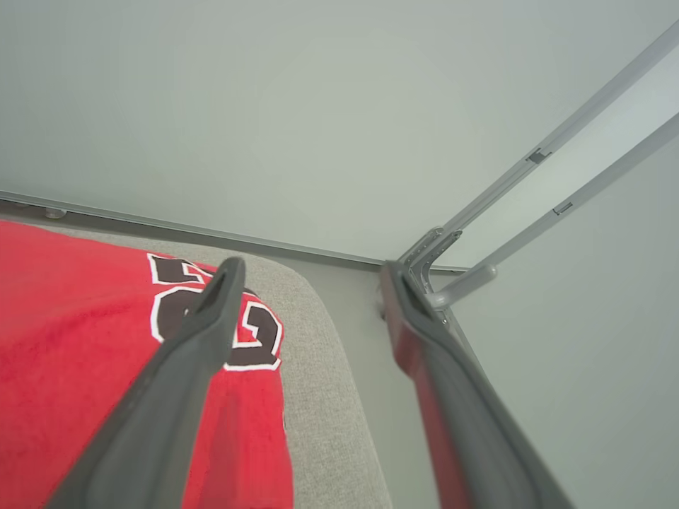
How far back from the lens is the surface at (23, 123)?
approx. 43.0cm

Give me the depth of the surface at (551, 60).
approx. 60.4cm

Is the distance from the camera to the surface at (198, 34) smaller than the distance from the camera to the surface at (470, 182)? Write 1 for yes and 0 for no.
1

Is it the surface at (411, 350) or the surface at (30, 259) that's closer to the camera?
the surface at (411, 350)

Can you tell how far the surface at (190, 203) is from the camera?
approx. 63.4cm

How far is it from the surface at (411, 350) over to the surface at (551, 60)?
approx. 72.4cm

